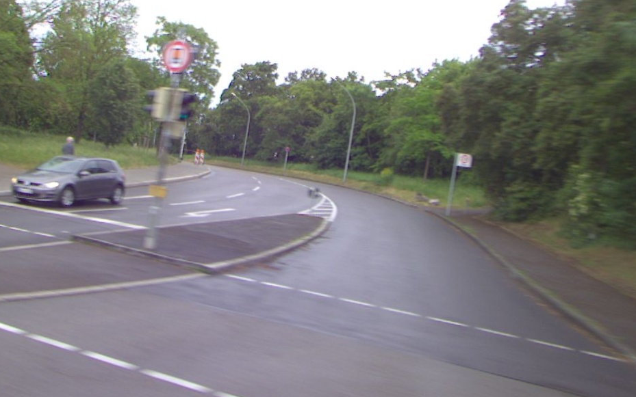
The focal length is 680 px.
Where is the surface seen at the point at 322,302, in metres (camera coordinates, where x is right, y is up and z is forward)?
(0.04, -1.54, 10.54)

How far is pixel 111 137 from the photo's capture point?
37.0 m

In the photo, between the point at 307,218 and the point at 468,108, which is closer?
the point at 307,218

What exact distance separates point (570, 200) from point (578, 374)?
16885 mm

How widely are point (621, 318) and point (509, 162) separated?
20781 mm

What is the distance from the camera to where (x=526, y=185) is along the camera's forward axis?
30.5 m

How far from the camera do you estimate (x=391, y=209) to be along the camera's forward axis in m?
35.8

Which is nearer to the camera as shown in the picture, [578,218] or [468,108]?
[578,218]

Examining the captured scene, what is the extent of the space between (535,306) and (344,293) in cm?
409

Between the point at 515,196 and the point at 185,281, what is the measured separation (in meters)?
23.4

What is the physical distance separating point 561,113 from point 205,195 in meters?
14.5

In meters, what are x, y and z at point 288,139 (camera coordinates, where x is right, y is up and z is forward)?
(-3.53, 6.35, 76.21)

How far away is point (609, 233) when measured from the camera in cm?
2139

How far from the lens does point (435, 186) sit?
49.6m

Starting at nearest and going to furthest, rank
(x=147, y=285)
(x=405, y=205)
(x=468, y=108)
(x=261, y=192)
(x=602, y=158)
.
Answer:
(x=147, y=285), (x=602, y=158), (x=468, y=108), (x=261, y=192), (x=405, y=205)

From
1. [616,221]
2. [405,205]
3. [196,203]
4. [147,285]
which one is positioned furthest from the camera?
[405,205]

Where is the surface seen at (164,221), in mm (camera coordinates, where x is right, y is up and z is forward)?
(-4405, -614, 18873)

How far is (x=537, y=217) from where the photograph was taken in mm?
29455

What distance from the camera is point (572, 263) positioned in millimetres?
20781

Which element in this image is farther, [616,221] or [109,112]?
[109,112]

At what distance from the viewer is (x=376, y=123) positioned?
6199 cm

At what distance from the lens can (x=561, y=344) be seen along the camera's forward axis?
10320 mm

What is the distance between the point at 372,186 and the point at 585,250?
32616 mm
